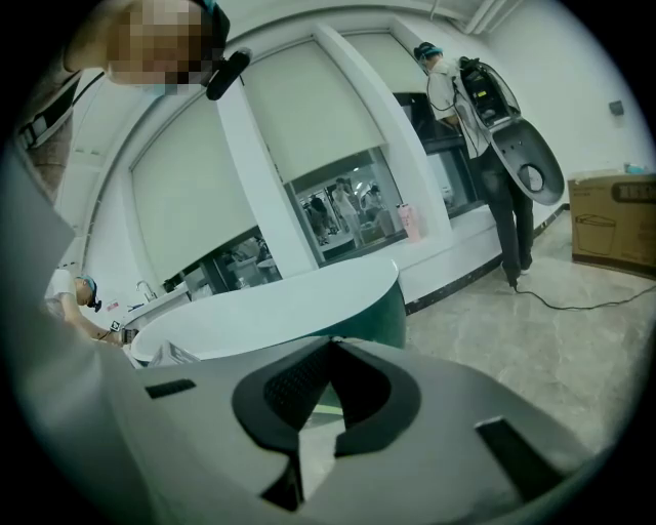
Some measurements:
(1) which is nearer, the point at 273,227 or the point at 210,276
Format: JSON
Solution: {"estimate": "point at 273,227"}
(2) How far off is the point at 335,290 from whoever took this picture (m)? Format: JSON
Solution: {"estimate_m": 0.809}
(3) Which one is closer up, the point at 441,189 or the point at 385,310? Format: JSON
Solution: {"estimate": "point at 385,310"}
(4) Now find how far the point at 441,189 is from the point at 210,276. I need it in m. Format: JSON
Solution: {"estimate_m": 2.247}
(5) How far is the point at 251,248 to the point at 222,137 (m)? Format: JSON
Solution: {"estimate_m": 0.983}
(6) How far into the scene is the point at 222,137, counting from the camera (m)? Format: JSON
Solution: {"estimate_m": 0.879}
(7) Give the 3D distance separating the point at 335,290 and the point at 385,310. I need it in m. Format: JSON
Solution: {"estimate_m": 0.454}
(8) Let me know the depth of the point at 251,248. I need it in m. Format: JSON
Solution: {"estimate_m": 1.356}
